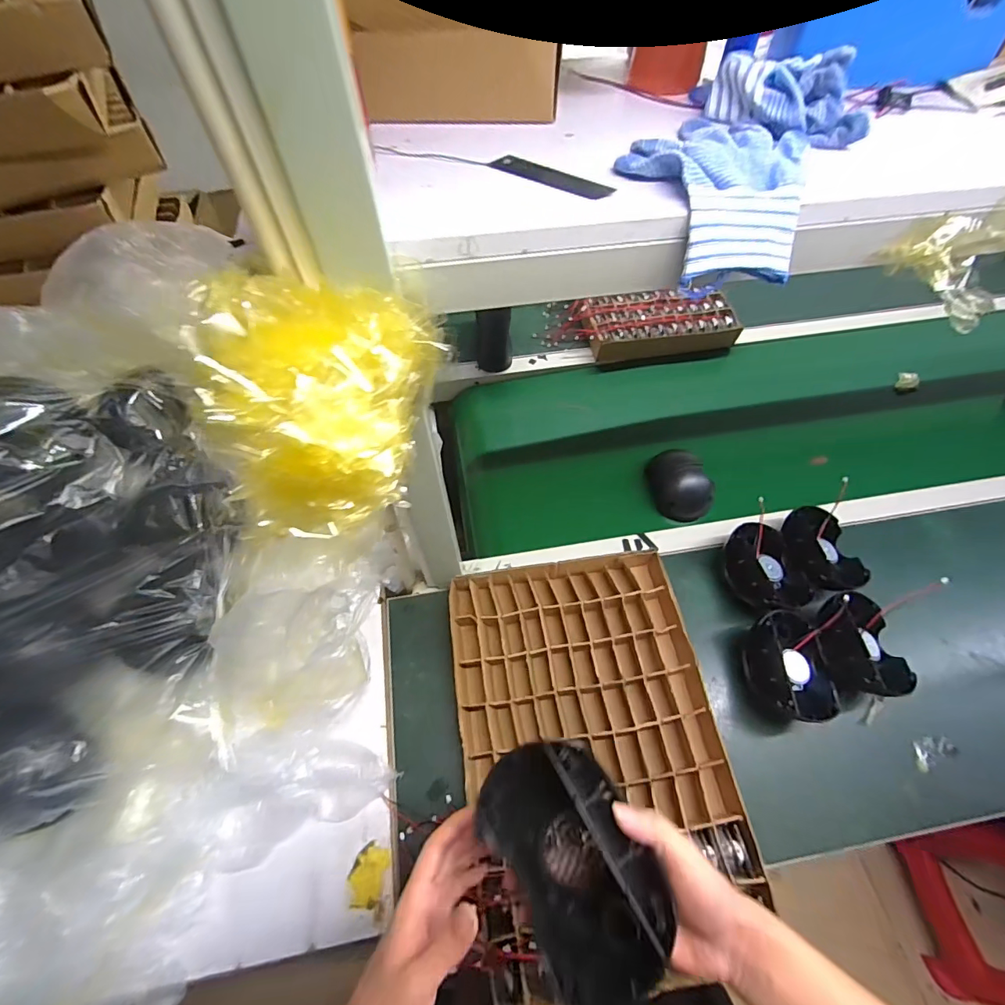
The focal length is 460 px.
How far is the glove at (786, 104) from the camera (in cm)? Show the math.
Opposite edges: (708, 119), (865, 111)
True span ≈ 12.7 cm
Apparent span = √((865 − 708)² + (119 − 111)²) = 157 px
Distance from the camera = focal length × true span / apparent span = 460 × 12.7 / 157 = 37.2 cm
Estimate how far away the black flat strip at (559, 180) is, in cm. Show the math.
Opposite edges: (495, 160), (609, 196)
True span ≈ 8.9 cm
Apparent span = √((609 − 495)² + (196 − 160)²) = 120 px
Distance from the camera = focal length × true span / apparent span = 460 × 8.9 / 120 = 34.1 cm
